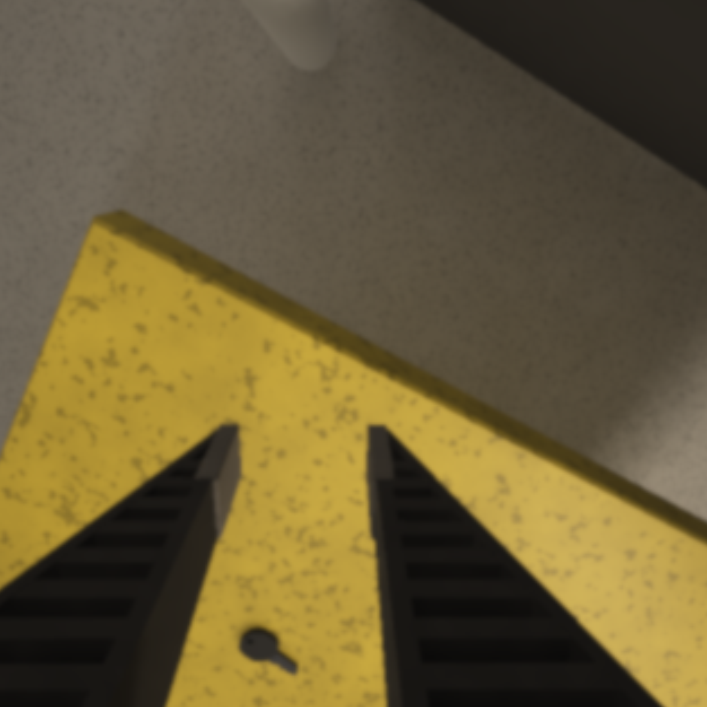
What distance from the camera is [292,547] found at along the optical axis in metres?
0.267

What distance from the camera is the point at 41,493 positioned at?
256mm

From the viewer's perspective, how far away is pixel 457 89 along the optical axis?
0.749 metres

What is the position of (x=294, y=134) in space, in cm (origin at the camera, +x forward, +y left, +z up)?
(78.3, 10.1, 39.0)

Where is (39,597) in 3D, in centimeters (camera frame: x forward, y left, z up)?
(7.8, 4.8, -3.6)

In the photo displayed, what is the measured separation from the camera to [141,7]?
27.74 inches

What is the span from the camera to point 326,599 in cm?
28.2

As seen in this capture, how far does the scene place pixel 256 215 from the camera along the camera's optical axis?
33.20 inches

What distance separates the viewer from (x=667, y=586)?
0.273 metres

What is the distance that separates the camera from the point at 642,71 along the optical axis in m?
0.527
